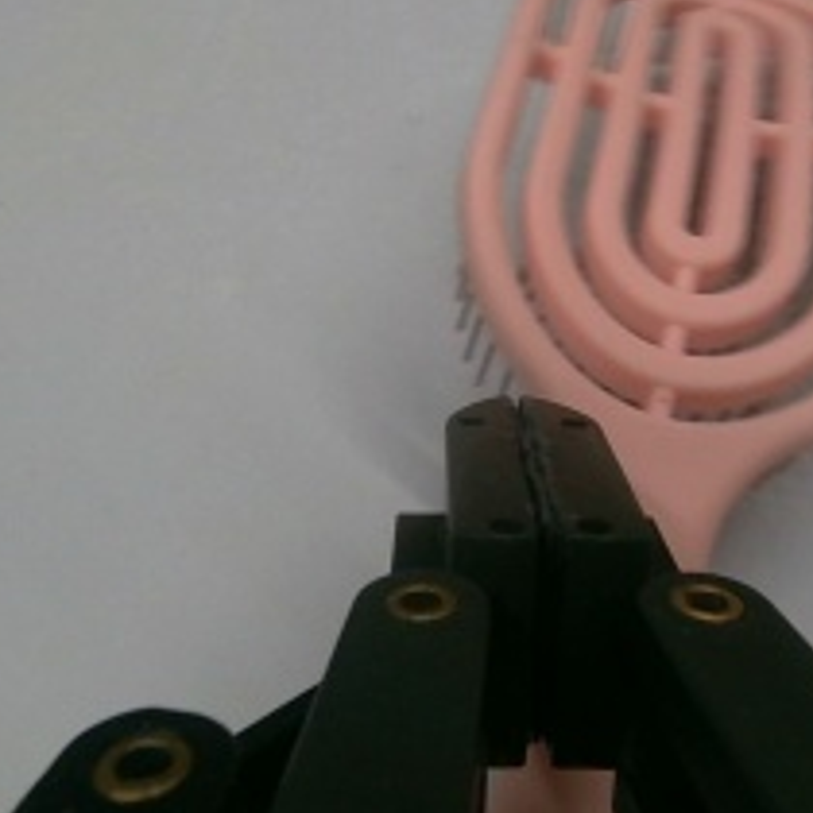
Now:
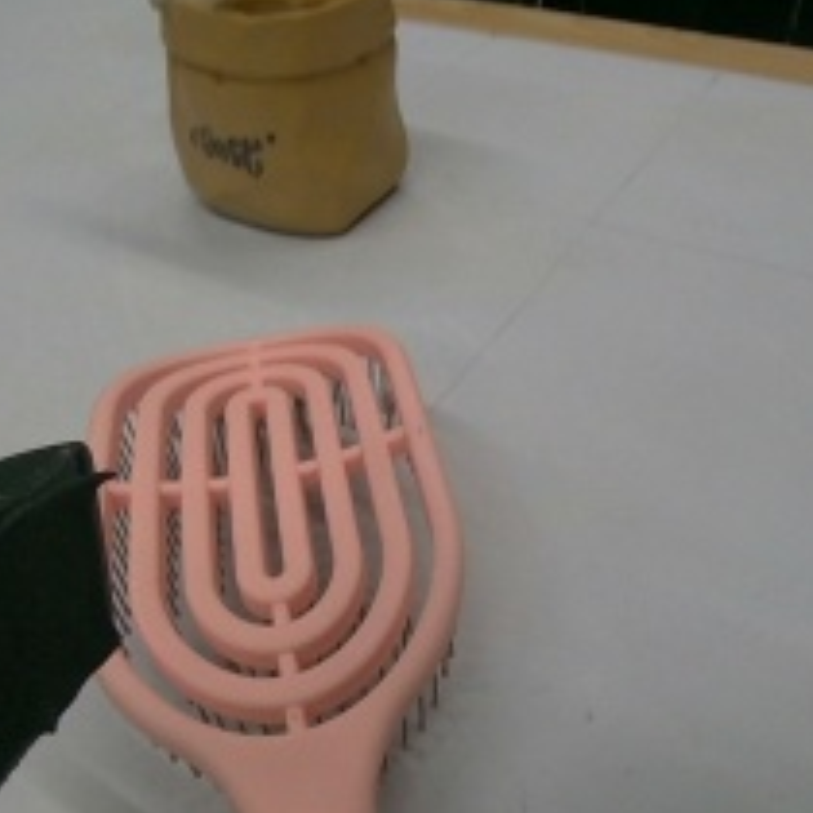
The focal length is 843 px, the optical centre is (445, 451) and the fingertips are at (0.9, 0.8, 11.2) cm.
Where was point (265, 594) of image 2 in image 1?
[675, 249]
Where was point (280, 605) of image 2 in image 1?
[688, 270]
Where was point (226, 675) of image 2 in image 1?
[601, 314]
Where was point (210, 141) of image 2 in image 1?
out of view
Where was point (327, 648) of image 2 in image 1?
[728, 342]
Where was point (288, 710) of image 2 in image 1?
[657, 389]
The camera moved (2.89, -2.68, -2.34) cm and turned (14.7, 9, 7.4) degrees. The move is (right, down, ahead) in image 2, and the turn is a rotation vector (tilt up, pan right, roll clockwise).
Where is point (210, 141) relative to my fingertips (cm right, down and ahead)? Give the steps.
In image 1: out of view, so can't triangulate
Depth ≈ 28.5 cm
Right of the camera = (x - centre x) * depth / focal length = (210 - 445) * 28.5 / 843 = -7.9 cm
Down from the camera = (y - centre y) * depth / focal length = (141 - 451) * 28.5 / 843 = -10.5 cm
From the fingertips = (right, down, depth) - fingertips = (-7.9, -10.5, 28.5) - (0.9, 0.8, 11.2) = (-8.8, -11.3, 17.3) cm
Would closing now pinch that exact spot? no
